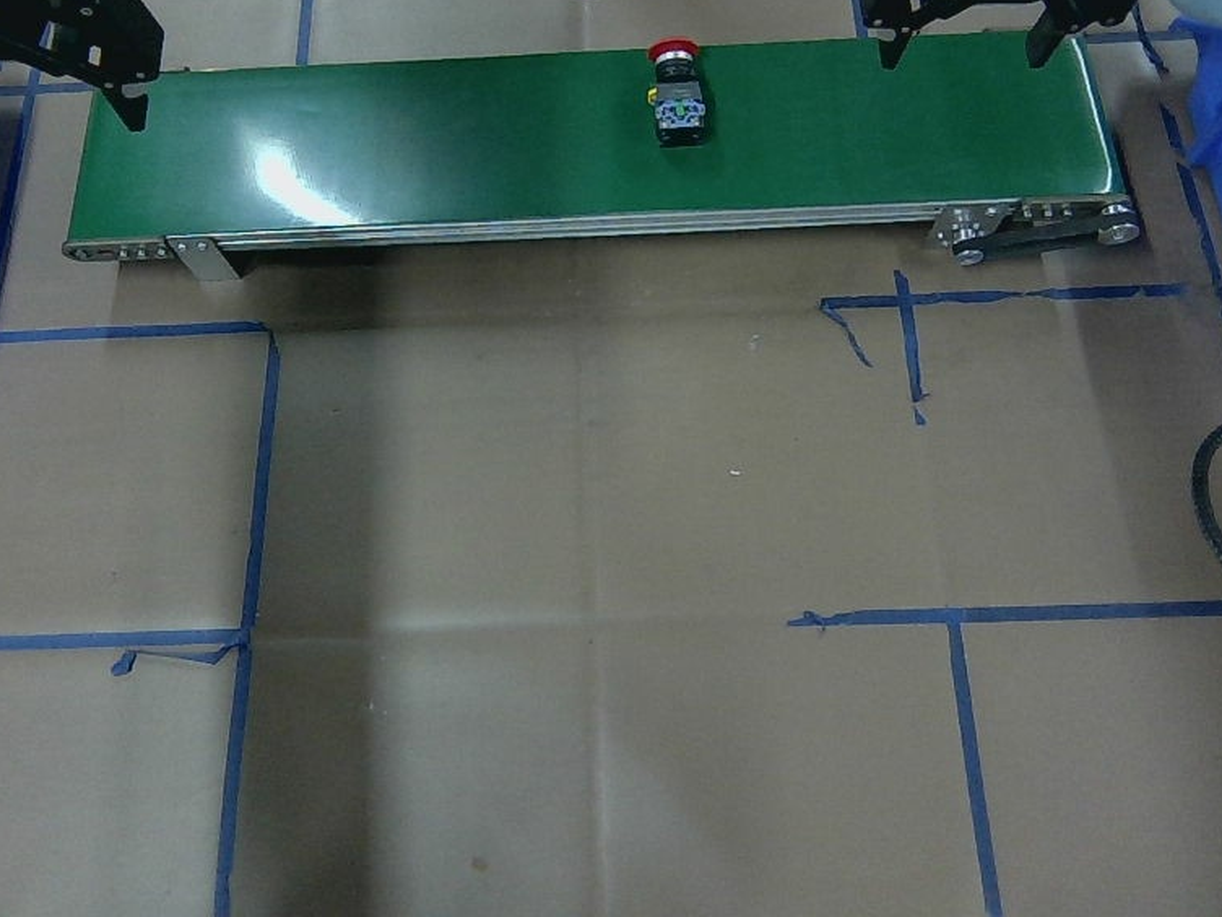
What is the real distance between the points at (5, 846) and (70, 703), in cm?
9.4
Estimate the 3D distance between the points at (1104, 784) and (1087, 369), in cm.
28.9
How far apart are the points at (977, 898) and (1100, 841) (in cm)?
8.7
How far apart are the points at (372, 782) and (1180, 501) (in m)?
0.59
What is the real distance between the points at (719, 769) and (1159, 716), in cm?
29.0
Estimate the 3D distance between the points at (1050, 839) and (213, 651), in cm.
56.6
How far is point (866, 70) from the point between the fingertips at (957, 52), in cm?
18.2
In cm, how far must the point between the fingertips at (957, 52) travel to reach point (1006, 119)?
18.7
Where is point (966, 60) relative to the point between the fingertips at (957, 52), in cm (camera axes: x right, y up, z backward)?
6.8, 3.7, -17.7
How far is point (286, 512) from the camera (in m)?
0.83
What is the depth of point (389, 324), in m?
0.90
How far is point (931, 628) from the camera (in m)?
0.77
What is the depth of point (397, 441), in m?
0.85
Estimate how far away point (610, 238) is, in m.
0.91
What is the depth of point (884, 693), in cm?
76.0
